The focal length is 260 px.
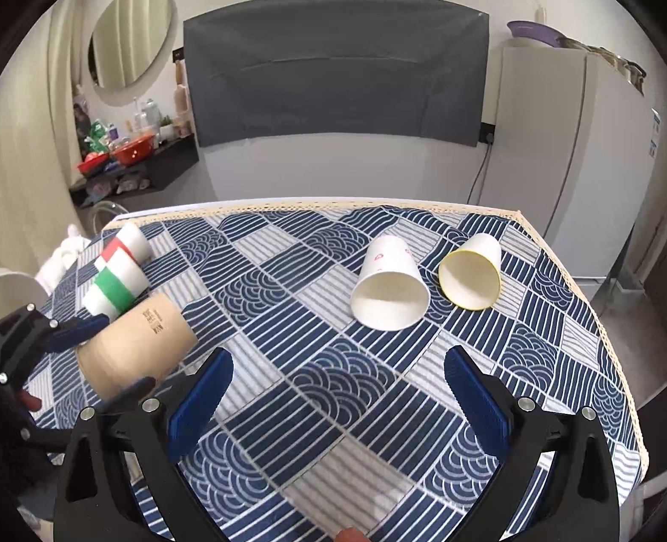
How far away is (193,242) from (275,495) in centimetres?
37.7

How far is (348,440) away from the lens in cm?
17.9

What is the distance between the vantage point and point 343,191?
106.8cm

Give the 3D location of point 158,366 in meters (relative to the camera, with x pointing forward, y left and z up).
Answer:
(0.141, 0.119, -0.064)

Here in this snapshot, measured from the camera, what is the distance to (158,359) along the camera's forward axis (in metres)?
0.141

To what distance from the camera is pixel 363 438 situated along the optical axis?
17.9cm

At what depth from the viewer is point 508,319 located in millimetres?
263

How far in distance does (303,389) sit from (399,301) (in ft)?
0.412

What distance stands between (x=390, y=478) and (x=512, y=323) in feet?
0.733

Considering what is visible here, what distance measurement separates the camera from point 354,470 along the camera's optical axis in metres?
0.159

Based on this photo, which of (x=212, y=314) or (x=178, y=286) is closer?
(x=212, y=314)

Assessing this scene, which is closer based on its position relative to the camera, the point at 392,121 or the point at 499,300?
the point at 499,300

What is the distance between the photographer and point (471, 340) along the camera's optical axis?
0.244 metres

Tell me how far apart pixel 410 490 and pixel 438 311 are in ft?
0.629

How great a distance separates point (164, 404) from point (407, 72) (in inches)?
40.86

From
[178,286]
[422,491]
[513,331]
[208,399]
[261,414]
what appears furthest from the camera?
[178,286]

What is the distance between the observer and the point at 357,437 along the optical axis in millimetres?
180

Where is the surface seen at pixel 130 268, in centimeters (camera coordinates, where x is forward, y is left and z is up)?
(25.6, 25.4, 0.5)

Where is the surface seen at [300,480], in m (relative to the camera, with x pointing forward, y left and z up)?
(0.153, 0.026, -0.160)

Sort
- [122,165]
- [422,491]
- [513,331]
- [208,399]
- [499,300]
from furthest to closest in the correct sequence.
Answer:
[122,165]
[499,300]
[513,331]
[422,491]
[208,399]

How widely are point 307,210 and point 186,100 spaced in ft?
2.901

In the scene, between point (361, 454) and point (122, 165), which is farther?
point (122, 165)

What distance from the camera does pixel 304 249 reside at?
0.362 metres
